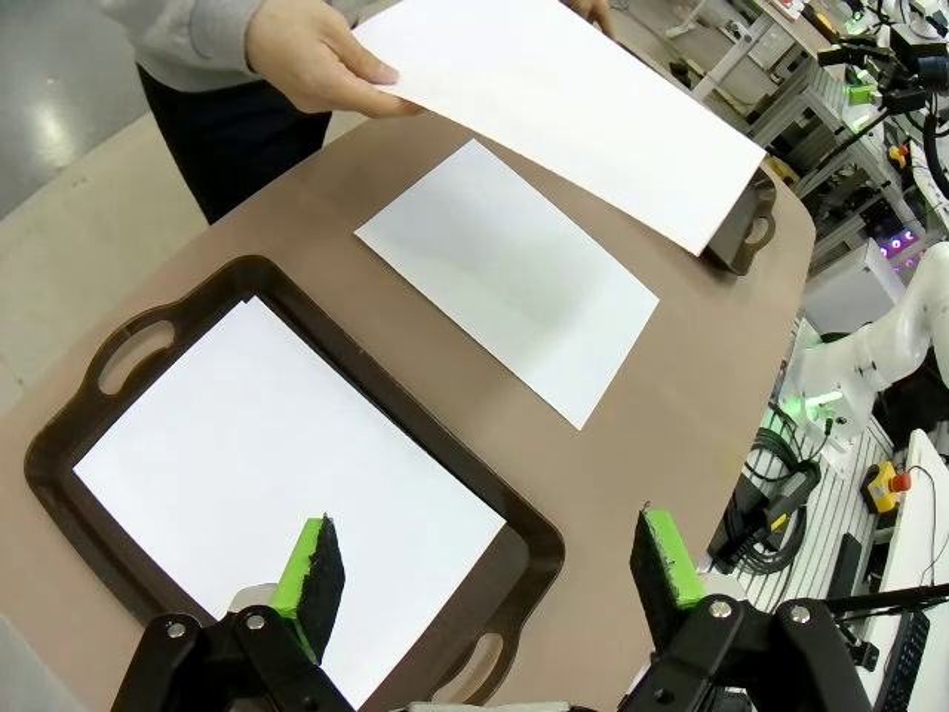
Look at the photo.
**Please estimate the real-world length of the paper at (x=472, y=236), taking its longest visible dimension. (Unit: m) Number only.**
0.29

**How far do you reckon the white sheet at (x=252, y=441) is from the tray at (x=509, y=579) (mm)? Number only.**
244

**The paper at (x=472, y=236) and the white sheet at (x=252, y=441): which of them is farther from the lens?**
paper

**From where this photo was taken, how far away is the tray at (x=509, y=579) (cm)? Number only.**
43

